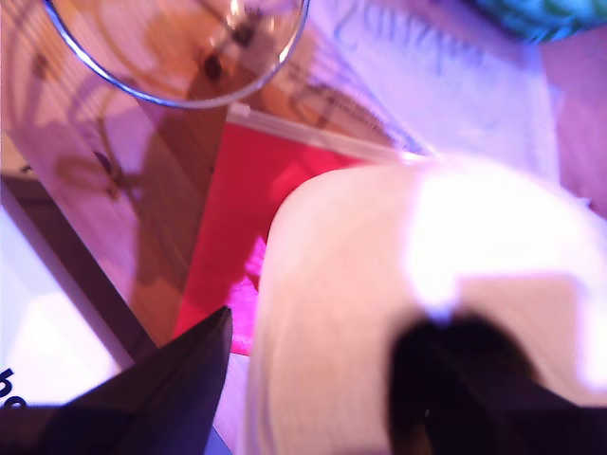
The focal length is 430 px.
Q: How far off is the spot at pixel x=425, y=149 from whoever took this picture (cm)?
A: The spot at pixel x=425, y=149 appears at a camera distance of 29.5 cm.
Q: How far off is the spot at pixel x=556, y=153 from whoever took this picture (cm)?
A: The spot at pixel x=556, y=153 appears at a camera distance of 29.5 cm.
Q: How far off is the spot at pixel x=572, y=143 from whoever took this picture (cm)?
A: The spot at pixel x=572, y=143 appears at a camera distance of 30.1 cm.
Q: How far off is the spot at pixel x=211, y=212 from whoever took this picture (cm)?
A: The spot at pixel x=211, y=212 appears at a camera distance of 29.8 cm.
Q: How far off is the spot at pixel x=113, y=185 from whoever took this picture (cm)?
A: The spot at pixel x=113, y=185 appears at a camera distance of 29.7 cm.
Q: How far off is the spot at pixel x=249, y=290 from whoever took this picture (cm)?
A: The spot at pixel x=249, y=290 appears at a camera distance of 30.6 cm.
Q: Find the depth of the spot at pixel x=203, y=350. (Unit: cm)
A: The photo places the spot at pixel x=203, y=350 at a depth of 10.4 cm.
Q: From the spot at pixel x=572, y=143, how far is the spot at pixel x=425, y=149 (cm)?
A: The distance from the spot at pixel x=572, y=143 to the spot at pixel x=425, y=149 is 10.4 cm.
